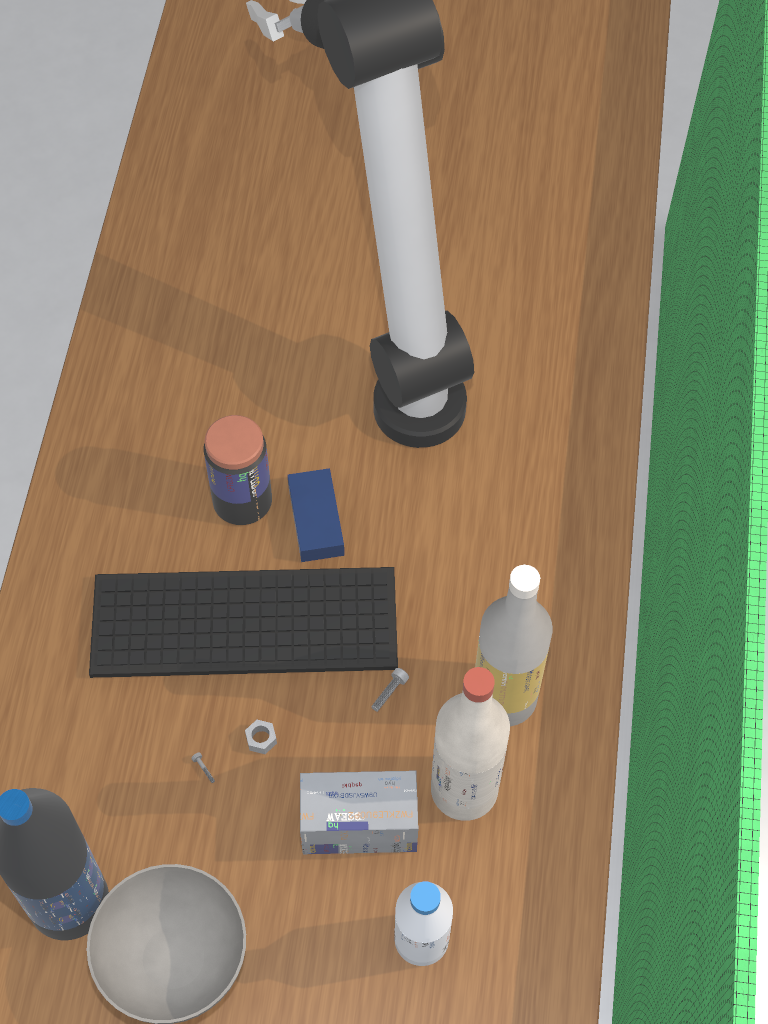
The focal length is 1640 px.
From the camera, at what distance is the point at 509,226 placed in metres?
2.236

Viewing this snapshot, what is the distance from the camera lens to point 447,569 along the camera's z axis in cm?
197.8

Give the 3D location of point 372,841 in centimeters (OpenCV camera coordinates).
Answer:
(-1.2, 35.6, 177.0)

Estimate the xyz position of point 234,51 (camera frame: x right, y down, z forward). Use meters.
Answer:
(-0.218, -0.672, 2.393)

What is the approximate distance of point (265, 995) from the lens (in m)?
1.730

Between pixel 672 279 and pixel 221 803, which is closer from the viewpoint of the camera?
pixel 221 803

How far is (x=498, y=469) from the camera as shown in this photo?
2.047 meters

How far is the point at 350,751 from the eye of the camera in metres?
1.864

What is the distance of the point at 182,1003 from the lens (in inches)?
67.43

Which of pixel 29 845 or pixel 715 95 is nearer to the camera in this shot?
pixel 29 845

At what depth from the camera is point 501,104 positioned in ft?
7.691

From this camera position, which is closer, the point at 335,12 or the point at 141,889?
the point at 335,12

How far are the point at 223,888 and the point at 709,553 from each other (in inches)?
29.54

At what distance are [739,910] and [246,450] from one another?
0.745 metres

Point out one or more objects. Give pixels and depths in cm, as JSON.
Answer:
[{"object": "jar", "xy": [238, 470], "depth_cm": 189.3}, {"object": "bolt", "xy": [396, 680], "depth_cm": 189.2}]

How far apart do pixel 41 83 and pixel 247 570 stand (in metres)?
1.843

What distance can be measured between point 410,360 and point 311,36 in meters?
0.387

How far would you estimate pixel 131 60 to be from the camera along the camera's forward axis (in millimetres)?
3475
